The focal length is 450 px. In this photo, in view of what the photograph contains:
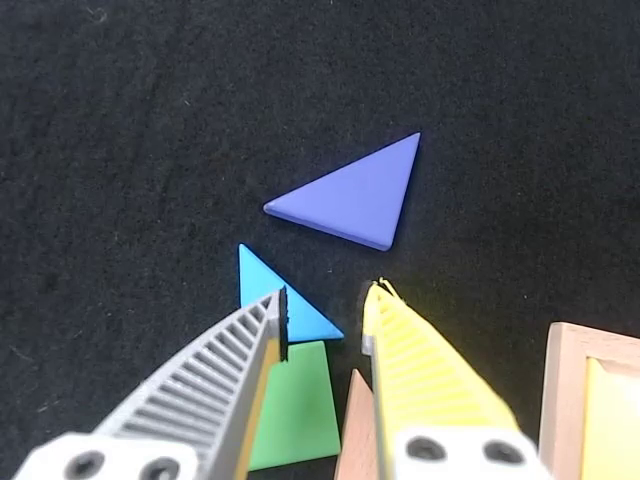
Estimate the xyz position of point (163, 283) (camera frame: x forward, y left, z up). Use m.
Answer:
(0.159, 0.051, -0.017)

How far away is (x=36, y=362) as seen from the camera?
14.9cm

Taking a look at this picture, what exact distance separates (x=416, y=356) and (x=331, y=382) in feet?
0.181

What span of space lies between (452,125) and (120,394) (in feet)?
0.516

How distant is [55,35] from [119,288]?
0.345 feet

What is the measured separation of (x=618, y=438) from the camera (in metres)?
0.153

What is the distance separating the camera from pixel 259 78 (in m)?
0.182

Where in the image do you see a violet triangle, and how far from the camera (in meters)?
[351, 195], 0.165 meters

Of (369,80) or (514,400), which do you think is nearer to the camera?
(514,400)

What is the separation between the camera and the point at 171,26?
0.185 meters

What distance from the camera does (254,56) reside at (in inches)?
7.27

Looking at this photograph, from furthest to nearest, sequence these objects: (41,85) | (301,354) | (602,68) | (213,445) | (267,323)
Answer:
1. (602,68)
2. (41,85)
3. (301,354)
4. (267,323)
5. (213,445)

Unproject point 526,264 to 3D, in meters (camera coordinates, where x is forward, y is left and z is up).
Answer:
(0.172, -0.082, -0.011)

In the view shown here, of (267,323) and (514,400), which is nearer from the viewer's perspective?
(267,323)

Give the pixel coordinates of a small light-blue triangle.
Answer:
[271, 284]

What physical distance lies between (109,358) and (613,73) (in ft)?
0.759

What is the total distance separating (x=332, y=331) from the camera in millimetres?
151

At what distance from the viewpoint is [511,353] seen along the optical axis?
16.3 cm

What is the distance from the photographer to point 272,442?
141 mm
